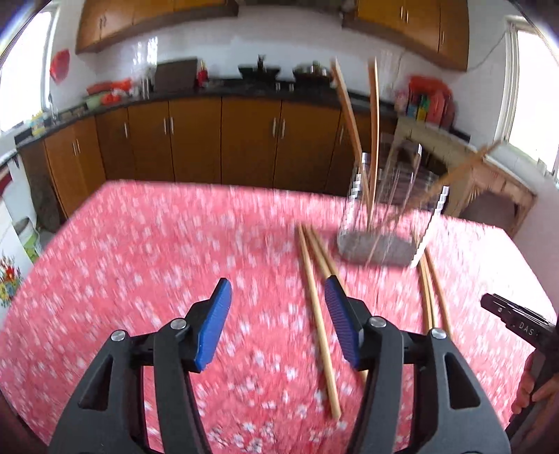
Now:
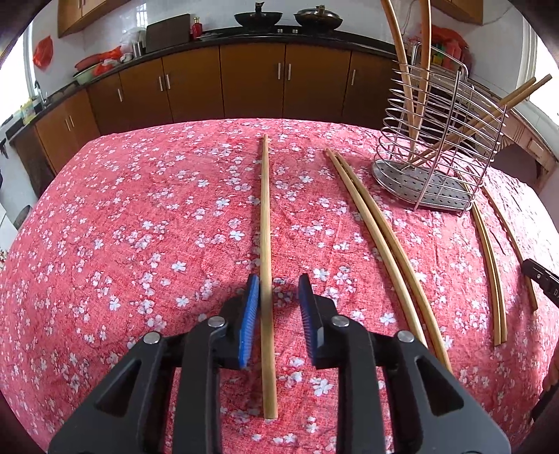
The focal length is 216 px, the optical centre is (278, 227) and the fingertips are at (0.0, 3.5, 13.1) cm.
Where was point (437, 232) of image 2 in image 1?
[381, 283]
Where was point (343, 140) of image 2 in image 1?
[319, 212]
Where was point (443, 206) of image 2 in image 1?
[391, 261]
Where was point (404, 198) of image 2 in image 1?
[358, 258]
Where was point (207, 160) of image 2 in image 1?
[218, 227]
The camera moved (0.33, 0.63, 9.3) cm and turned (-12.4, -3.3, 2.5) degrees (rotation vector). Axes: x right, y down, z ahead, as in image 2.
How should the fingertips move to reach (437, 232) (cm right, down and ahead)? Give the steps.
Same point in image 1: (381, 283)
Lens distortion: too large to triangulate
Estimated depth ≈ 16.0 cm
Right of the camera ≈ 14.6 cm
Down from the camera ≈ 0.5 cm
From the fingertips = (right, down, depth) - fingertips = (14.6, 0.5, 16.0) - (0.0, 3.5, 13.1) = (14.6, -3.0, 2.9) cm
Between the fingers? no
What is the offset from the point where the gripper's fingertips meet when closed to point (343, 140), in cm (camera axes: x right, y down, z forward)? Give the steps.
Same point in image 1: (319, 212)
Lens distortion: too large to triangulate
Estimated depth ≈ 24.9 cm
Right of the camera ≈ 8.2 cm
Down from the camera ≈ -10.9 cm
From the fingertips = (right, down, depth) - fingertips = (8.2, -10.9, 24.9) - (0.0, 3.5, 13.1) = (8.2, -14.4, 11.8) cm
Between the fingers? no
